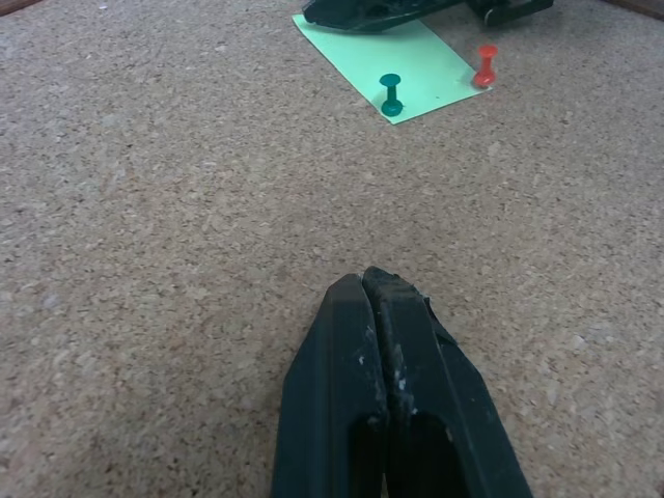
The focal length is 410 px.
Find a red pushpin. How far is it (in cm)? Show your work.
Position in the image: (483, 64)
Edge pixels: (483, 87), (486, 46)
Apparent size = sqrt((486 - 483)^2 + (87 - 46)^2) = 41 px
Actual size ≈ 1.4 cm
Depth = focal length * actual size / apparent size = 410 * 1.4 / 41 = 14.0 cm
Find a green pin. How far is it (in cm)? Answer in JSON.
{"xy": [391, 94], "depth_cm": 14.0}
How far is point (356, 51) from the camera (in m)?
0.164
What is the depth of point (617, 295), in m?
0.111
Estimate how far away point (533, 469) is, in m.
0.086
